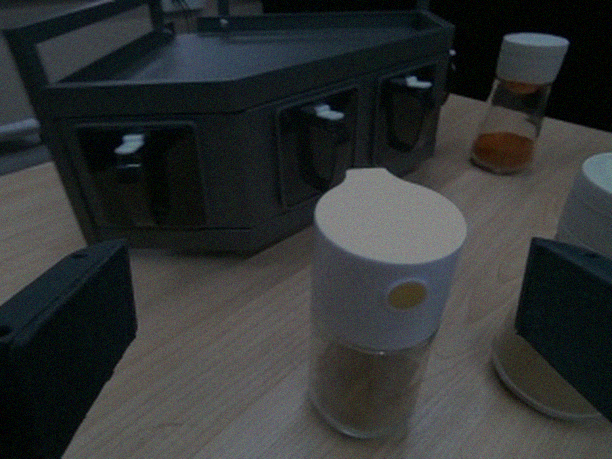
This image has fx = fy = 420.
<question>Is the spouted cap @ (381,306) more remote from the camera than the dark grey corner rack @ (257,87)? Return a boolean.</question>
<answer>False</answer>
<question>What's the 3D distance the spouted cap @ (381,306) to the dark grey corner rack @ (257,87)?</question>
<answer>Just about 18.3 cm.</answer>
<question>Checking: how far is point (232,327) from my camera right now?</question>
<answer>29.8 cm or so.</answer>
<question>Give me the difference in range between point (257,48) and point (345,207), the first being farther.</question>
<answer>That's about 24.2 cm.</answer>
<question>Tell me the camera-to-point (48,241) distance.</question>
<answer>Close to 37.7 cm.</answer>
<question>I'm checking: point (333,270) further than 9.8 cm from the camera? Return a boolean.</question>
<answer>True</answer>
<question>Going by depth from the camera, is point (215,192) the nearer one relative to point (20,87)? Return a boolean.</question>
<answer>True</answer>
